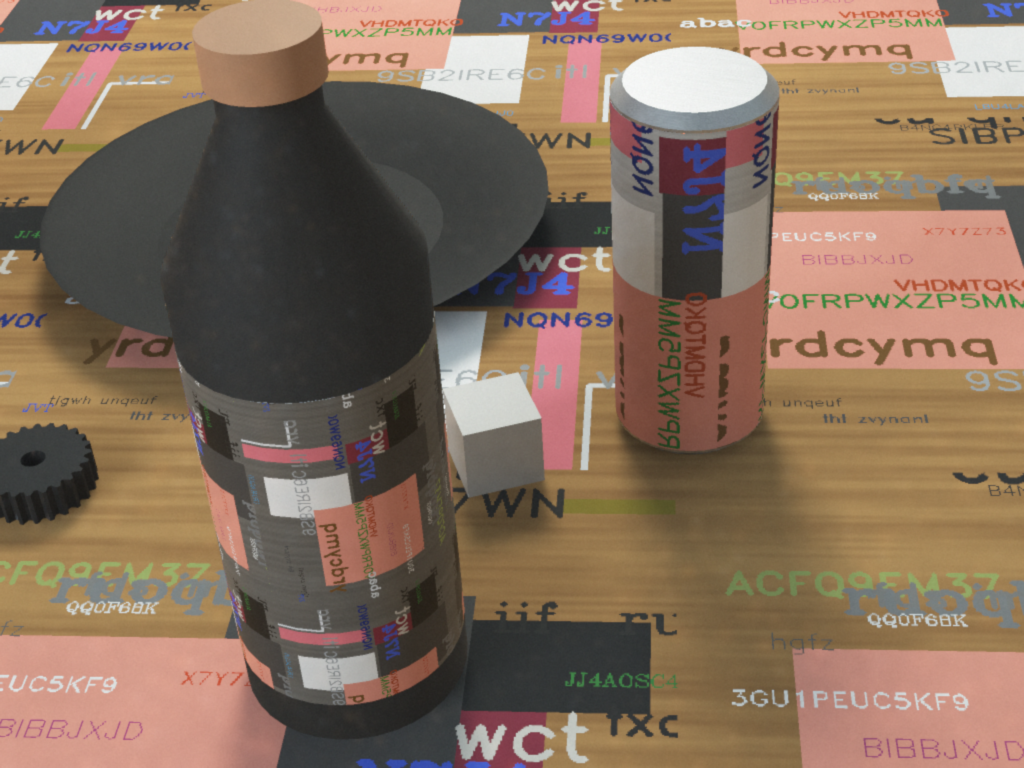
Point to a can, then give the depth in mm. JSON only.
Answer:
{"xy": [692, 245], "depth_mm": 508}

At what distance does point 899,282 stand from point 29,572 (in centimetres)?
35.0

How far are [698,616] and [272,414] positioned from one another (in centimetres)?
17.0

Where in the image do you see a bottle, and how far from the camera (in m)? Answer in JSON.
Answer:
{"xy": [314, 391], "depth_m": 0.394}

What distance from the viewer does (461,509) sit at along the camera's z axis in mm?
548

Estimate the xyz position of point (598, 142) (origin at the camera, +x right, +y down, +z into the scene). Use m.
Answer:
(0.040, -0.113, 0.749)

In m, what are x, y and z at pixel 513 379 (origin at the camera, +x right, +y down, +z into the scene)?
(0.001, -0.002, 0.560)

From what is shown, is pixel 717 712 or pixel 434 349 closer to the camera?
pixel 434 349

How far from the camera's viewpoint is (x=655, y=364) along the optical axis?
21.29 inches

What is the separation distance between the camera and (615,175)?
514mm

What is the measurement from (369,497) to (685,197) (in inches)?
5.87

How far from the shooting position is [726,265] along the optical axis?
51.4 centimetres

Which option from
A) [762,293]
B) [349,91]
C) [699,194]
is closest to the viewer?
[699,194]

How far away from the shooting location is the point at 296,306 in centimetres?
38.1

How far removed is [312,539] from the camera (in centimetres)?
42.2

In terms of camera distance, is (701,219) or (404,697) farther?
(701,219)

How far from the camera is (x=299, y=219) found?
1.241ft

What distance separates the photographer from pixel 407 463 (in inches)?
16.59

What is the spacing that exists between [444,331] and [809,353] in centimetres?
14.2
